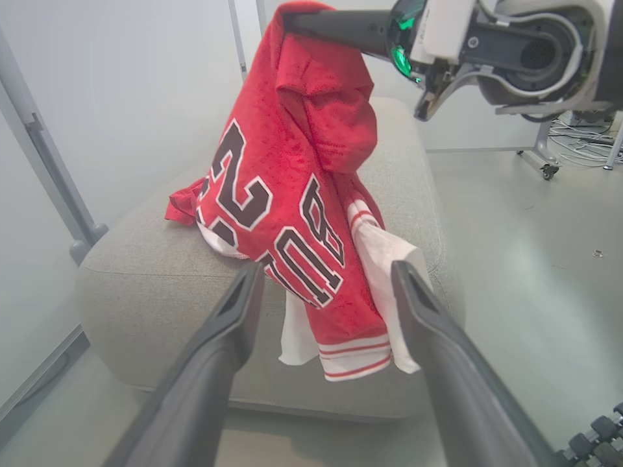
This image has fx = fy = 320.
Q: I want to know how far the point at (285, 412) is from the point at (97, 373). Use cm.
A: Somewhere around 45.7 centimetres.
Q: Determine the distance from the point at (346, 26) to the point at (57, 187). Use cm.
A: The distance is about 75.0 centimetres.
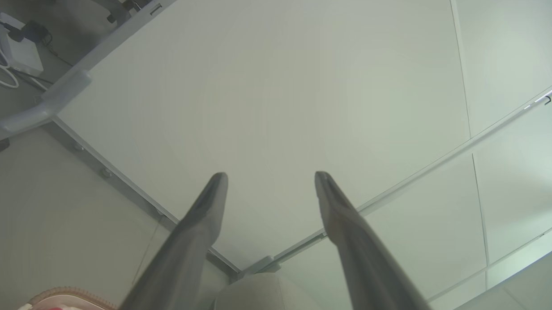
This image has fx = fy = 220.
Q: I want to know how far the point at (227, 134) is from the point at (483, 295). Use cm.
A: Somewhere around 173.5 centimetres.
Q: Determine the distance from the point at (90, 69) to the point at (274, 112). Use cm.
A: The distance is about 50.7 centimetres.
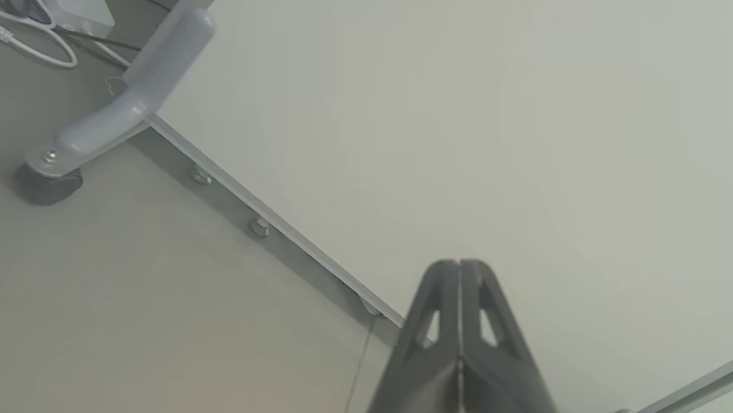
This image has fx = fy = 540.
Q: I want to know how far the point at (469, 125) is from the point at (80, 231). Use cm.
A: Somewhere around 48.6 centimetres.
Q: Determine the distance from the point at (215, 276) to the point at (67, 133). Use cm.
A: The distance is about 24.9 centimetres.
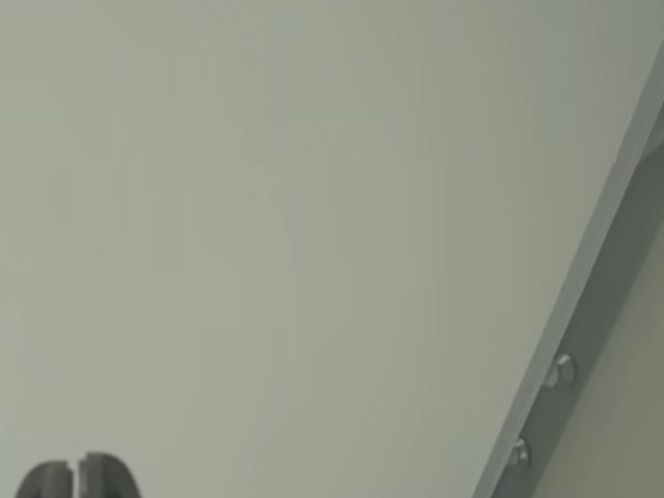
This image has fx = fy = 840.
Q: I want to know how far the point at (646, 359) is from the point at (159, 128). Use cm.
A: Somewhere around 47.1 centimetres.
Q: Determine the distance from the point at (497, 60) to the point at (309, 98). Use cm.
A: The distance is about 14.2 centimetres.
